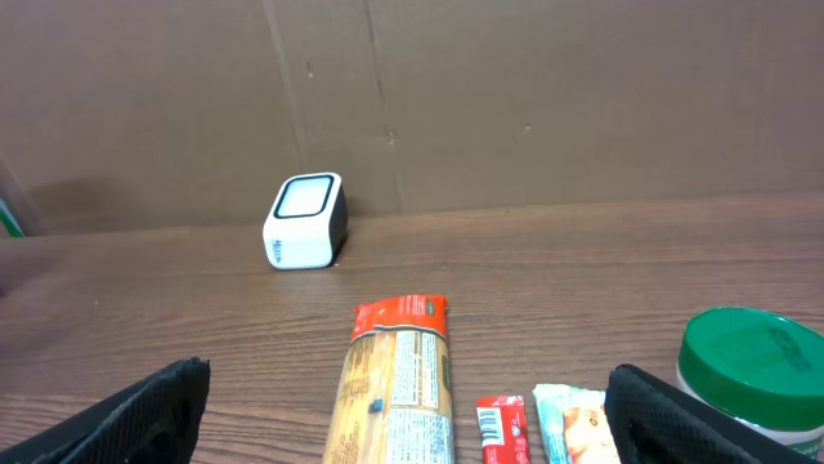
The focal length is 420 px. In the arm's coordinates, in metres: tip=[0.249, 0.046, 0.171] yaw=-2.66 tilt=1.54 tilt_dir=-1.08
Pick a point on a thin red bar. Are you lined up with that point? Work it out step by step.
Thin red bar: pixel (504, 429)
Going straight down, the gripper lands: below the image
Offset right in the image ~ 0.038 m
Offset up in the image ~ 0.119 m
Image right, in the arm's axes = (cos(yaw), sin(yaw)) = (cos(-2.66), sin(-2.66)) = (-0.886, -0.463)
Image up, in the arm's axes = (-sin(yaw), cos(yaw)) = (0.463, -0.886)
Move = offset right * image right + offset up * image up = 0.038 * (-0.886, -0.463) + 0.119 * (0.463, -0.886) = (0.021, -0.123) m
Goal = tip + move = (0.249, 0.046) + (0.021, -0.123) = (0.270, -0.077) m
Length of the move = sqrt(0.021**2 + (-0.123)**2) = 0.125 m
Lined up (within 0.02 m)? 0.125 >= 0.02, so no
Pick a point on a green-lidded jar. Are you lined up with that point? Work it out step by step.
Green-lidded jar: pixel (755, 367)
Going straight down, the gripper lands: below the image
Offset right in the image ~ 0.159 m
Offset up in the image ~ 0.086 m
Image right, in the arm's axes = (cos(yaw), sin(yaw)) = (cos(-2.66), sin(-2.66)) = (-0.886, -0.463)
Image up, in the arm's axes = (-sin(yaw), cos(yaw)) = (0.463, -0.886)
Move = offset right * image right + offset up * image up = 0.159 * (-0.886, -0.463) + 0.086 * (0.463, -0.886) = (-0.101, -0.150) m
Goal = tip + move = (0.249, 0.046) + (-0.101, -0.150) = (0.148, -0.104) m
Length of the move = sqrt((-0.101)**2 + (-0.150)**2) = 0.181 m
Lined up (within 0.02 m)? 0.181 >= 0.02, so no
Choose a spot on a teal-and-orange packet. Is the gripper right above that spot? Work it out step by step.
Teal-and-orange packet: pixel (576, 423)
Going straight down, the gripper lands: below the image
Offset right in the image ~ 0.074 m
Offset up in the image ~ 0.090 m
Image right, in the arm's axes = (cos(yaw), sin(yaw)) = (cos(-2.66), sin(-2.66)) = (-0.886, -0.463)
Image up, in the arm's axes = (-sin(yaw), cos(yaw)) = (0.463, -0.886)
Move = offset right * image right + offset up * image up = 0.074 * (-0.886, -0.463) + 0.090 * (0.463, -0.886) = (-0.024, -0.114) m
Goal = tip + move = (0.249, 0.046) + (-0.024, -0.114) = (0.225, -0.068) m
Length of the move = sqrt((-0.024)**2 + (-0.114)**2) = 0.116 m
Lined up (within 0.02 m)? 0.116 >= 0.02, so no
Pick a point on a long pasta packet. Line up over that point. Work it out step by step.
Long pasta packet: pixel (395, 386)
Going straight down, the gripper lands: below the image
Offset right in the image ~ -0.032 m
Offset up in the image ~ 0.144 m
Image right, in the arm's axes = (cos(yaw), sin(yaw)) = (cos(-2.66), sin(-2.66)) = (-0.886, -0.463)
Image up, in the arm's axes = (-sin(yaw), cos(yaw)) = (0.463, -0.886)
Move = offset right * image right + offset up * image up = -0.032 * (-0.886, -0.463) + 0.144 * (0.463, -0.886) = (0.095, -0.113) m
Goal = tip + move = (0.249, 0.046) + (0.095, -0.113) = (0.344, -0.067) m
Length of the move = sqrt(0.095**2 + (-0.113)**2) = 0.148 m
Lined up to begin with (within 0.02 m)? 0.148 >= 0.02, so no
